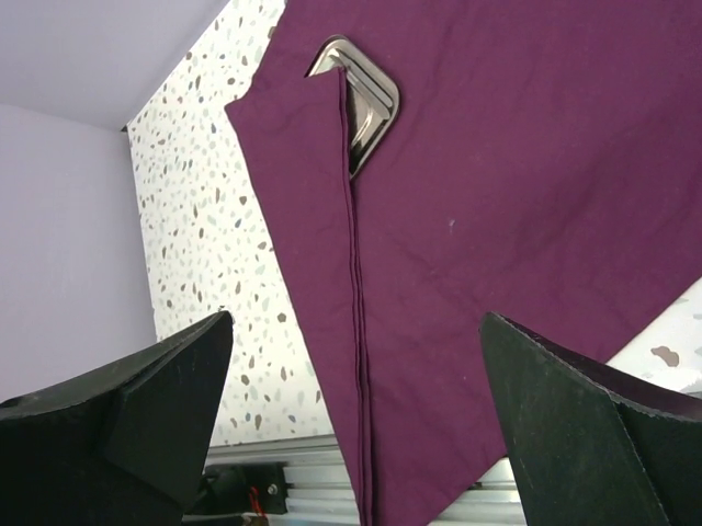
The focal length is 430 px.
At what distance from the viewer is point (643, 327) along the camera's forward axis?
1.113ft

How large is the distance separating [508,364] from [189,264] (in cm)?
75.1

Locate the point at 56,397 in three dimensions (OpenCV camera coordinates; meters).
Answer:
(-0.054, 0.023, 0.075)

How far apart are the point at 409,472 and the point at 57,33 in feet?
2.860

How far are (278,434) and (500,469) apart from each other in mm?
333

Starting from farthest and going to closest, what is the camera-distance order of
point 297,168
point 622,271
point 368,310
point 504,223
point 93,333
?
point 93,333 → point 297,168 → point 368,310 → point 504,223 → point 622,271

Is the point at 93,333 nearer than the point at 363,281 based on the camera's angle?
No

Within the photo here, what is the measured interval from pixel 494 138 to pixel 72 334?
0.819 metres

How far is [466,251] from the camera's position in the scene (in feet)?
1.432

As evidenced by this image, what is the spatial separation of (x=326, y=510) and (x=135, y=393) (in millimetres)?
555

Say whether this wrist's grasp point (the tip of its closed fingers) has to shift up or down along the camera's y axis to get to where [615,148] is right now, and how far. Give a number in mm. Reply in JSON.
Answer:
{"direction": "up", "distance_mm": 118}

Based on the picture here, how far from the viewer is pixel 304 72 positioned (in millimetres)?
585

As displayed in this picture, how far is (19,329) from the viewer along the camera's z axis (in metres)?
0.750

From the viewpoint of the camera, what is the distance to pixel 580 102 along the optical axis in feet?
1.214

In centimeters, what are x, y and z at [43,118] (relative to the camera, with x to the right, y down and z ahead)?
(-65.9, -31.5, 88.8)

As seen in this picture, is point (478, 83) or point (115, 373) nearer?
point (115, 373)

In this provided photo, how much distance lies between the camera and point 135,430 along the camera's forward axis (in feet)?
0.276

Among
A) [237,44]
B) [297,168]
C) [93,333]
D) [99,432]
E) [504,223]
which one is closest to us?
[99,432]

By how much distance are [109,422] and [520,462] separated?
0.098 meters

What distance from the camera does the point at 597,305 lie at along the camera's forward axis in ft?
1.180

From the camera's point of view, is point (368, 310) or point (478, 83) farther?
point (368, 310)

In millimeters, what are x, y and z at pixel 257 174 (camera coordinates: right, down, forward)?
(-152, -141, 637)

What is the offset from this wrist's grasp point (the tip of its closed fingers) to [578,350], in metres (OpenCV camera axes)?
(0.190, 0.051, 0.219)

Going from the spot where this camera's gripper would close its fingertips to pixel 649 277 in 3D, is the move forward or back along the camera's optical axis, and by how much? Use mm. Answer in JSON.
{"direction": "forward", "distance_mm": 187}

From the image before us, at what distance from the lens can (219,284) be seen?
719 mm

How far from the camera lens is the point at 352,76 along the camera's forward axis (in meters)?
0.530

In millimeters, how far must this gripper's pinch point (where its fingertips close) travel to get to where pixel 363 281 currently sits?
373
